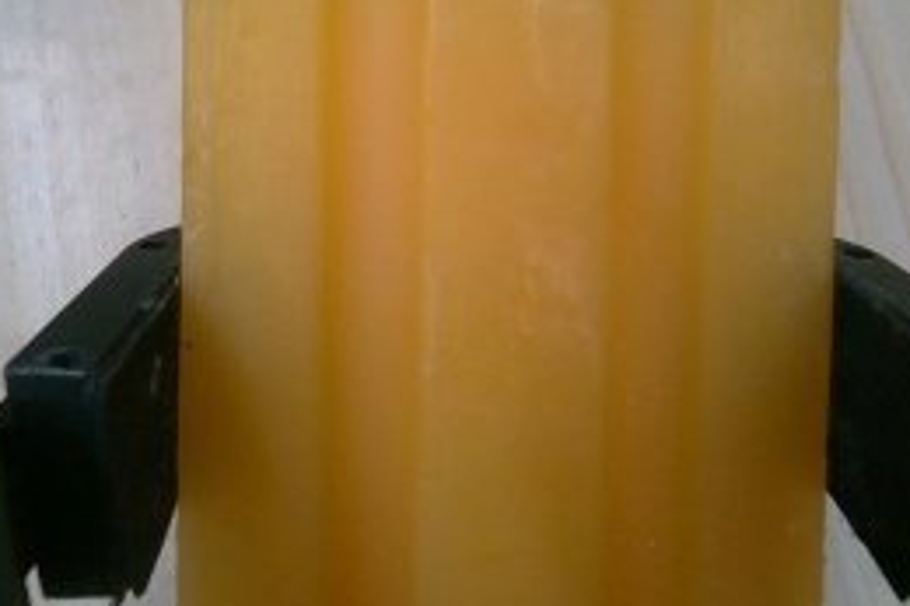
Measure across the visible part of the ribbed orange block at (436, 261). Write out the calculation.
True size ≈ 6.5 cm
Edge pixels: (186, 259), (830, 265)
Apparent size = √((830 − 186)² + (265 − 259)²) = 644 px
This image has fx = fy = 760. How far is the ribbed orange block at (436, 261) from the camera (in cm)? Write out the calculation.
Distance from the camera = focal length × true size ÷ apparent size = 760 × 6.5 ÷ 644 = 7.7 cm
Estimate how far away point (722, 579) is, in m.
0.075
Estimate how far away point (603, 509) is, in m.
0.076
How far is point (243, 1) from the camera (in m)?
0.075
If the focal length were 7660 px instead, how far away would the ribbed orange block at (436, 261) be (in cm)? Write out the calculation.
Distance from the camera = focal length × true size ÷ apparent size = 7660 × 6.5 ÷ 644 = 77.3 cm
